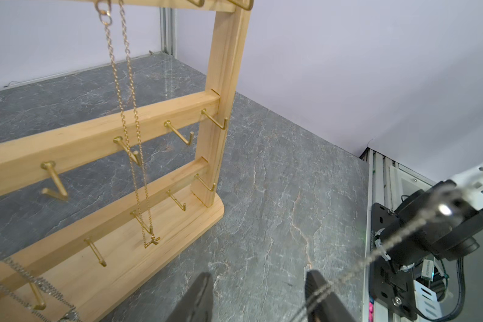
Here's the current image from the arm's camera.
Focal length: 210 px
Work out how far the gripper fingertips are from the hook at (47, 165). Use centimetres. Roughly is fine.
About 14 centimeters.
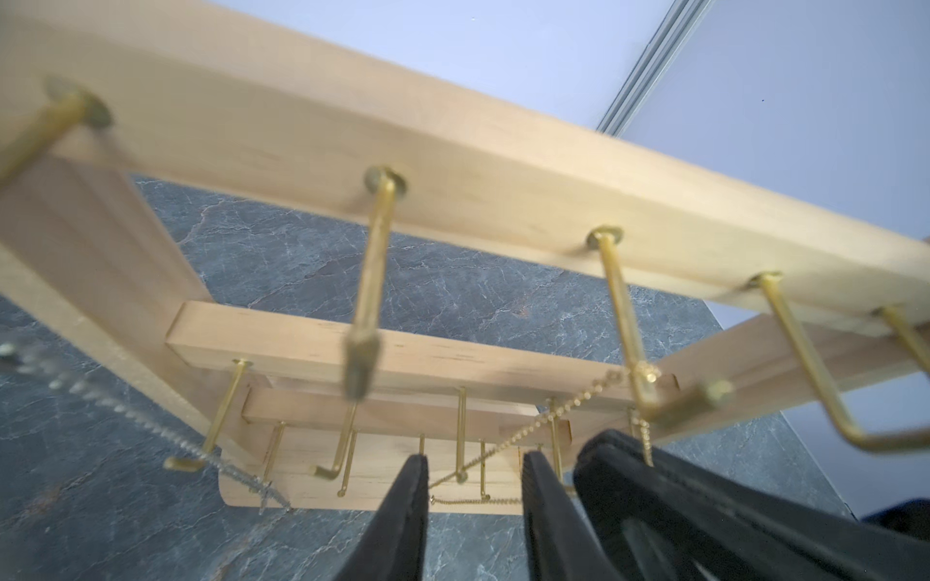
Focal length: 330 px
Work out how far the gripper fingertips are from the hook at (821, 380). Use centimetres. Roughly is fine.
About 8 centimeters.
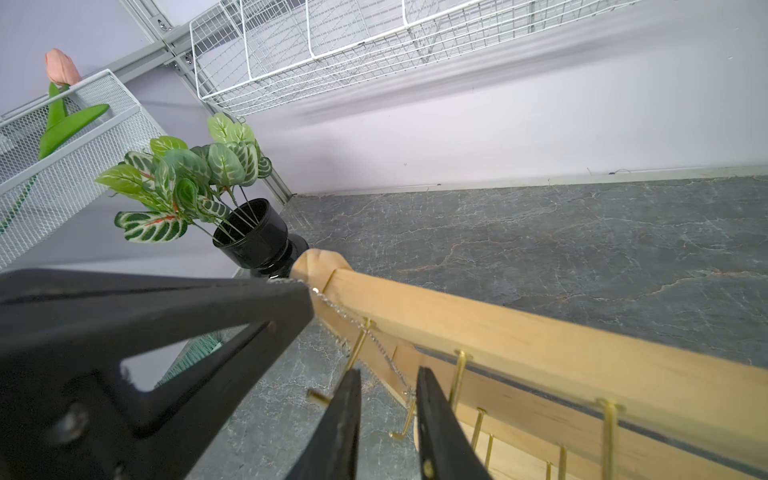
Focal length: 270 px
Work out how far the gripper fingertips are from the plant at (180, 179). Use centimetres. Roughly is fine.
About 34 centimeters.
